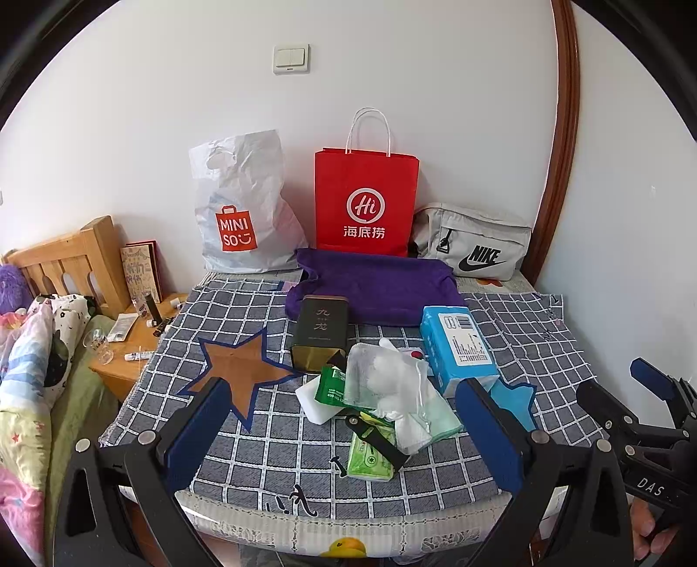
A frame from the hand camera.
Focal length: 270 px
How far away from the viewer does point 319,409 sit?
A. 0.181 meters B. 0.104 meters C. 0.315 meters
C.
Where along the depth axis is point 182,257, counting from the camera?
A. 2.181 meters B. 1.082 meters C. 0.763 meters D. 1.537 meters
C.
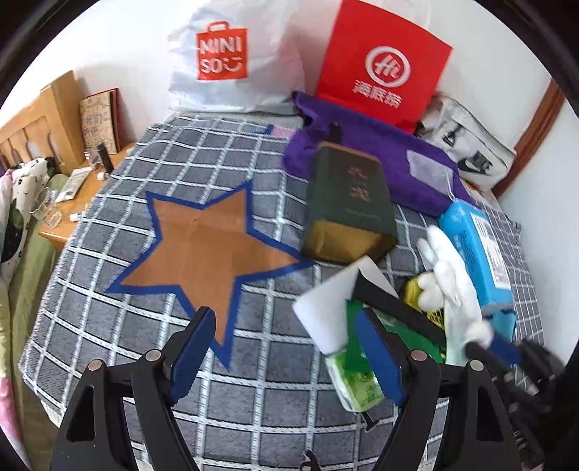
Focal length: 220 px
How far away from the viewer does point 154,162 sit?
A. 0.779 meters B. 0.246 meters C. 0.362 meters D. 0.531 meters
B.
Where along the depth axis is point 436,201, counting from the camera?
A. 0.267 meters B. 0.147 meters
A.
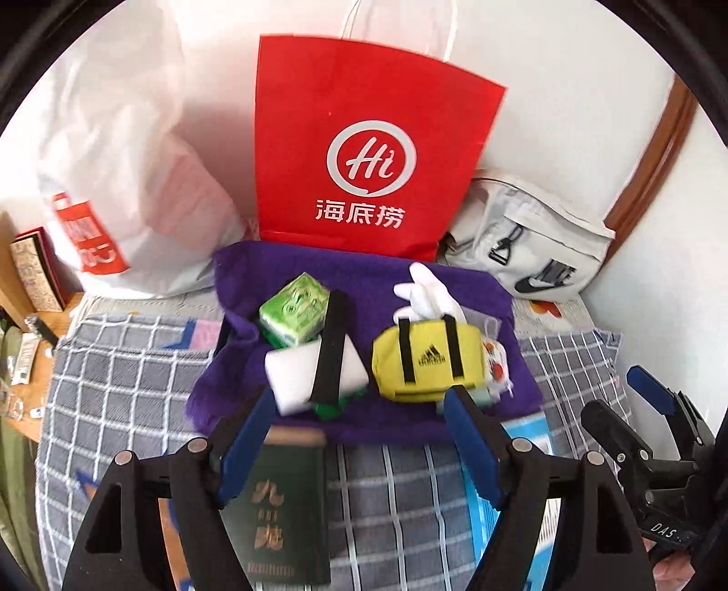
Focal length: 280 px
How far away from the viewer does point 296,104 sit?
A. 0.111 meters B. 0.185 meters
B.
Where along the depth axis is point 172,157, counting from the camera?
A. 0.032 meters B. 0.168 meters C. 0.055 meters D. 0.097 meters
B.
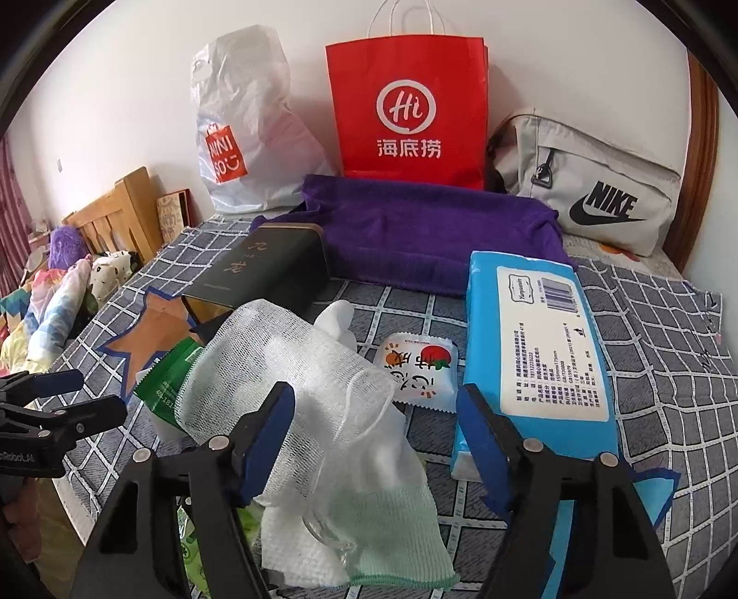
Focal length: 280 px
How far away from the viewer does point 133,259 sit?
A. 1.668 meters B. 0.827 meters
B.
Where along the depth axis is point 273,311, counting from the camera?
A. 0.157 meters B. 0.742 meters C. 0.341 meters
A.
